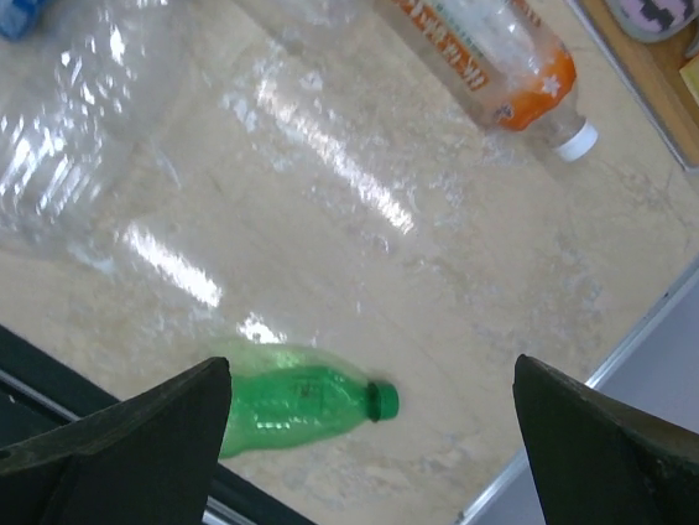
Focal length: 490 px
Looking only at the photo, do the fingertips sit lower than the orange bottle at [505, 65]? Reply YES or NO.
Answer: YES.
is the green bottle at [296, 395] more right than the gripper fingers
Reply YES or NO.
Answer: NO
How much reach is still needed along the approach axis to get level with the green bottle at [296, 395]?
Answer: Looks like 9.0 centimetres.
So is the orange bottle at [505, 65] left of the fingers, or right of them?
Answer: Hmm, right.
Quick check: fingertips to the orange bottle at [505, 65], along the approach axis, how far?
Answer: Approximately 23.5 centimetres.
